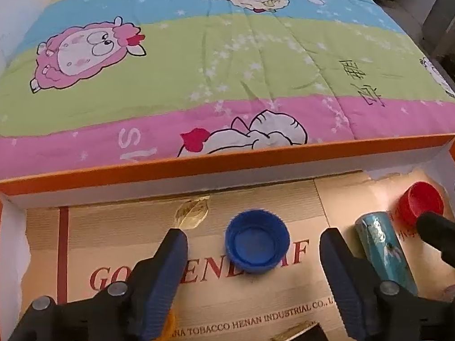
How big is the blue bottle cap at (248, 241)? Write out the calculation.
Physical size ≈ 3.1 cm
Edges: (225, 241), (289, 241)
Apparent size = 289 - 225 = 64 px
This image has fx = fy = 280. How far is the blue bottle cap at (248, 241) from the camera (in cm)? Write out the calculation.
Depth = focal length · physical size / apparent size = 280 · 3.1 / 64 = 13.6 cm
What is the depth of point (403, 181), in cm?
17.1
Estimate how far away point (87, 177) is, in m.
0.11
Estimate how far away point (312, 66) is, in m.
0.23
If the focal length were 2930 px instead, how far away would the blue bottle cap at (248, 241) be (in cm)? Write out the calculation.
Depth = focal length · physical size / apparent size = 2930 · 3.1 / 64 = 141.9 cm
